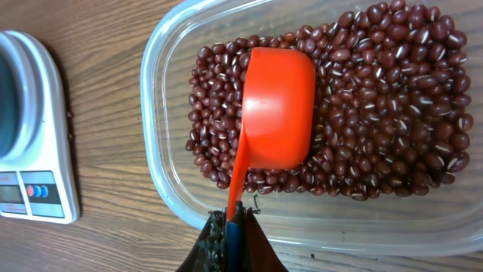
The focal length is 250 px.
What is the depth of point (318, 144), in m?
0.128
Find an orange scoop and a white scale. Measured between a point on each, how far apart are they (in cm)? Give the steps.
Orange scoop: pixel (279, 93), depth ≈ 10.7 cm
White scale: pixel (38, 183), depth ≈ 27.4 cm
Difference across the image ≈ 25.6 cm
Depth difference = 27.4 − 10.7 = 16.7 cm
Total distance = √(difference across the image² + depth difference²) = √(25.6² + 16.7²) = 30.6 cm
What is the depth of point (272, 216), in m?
0.183
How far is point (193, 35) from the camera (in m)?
0.202
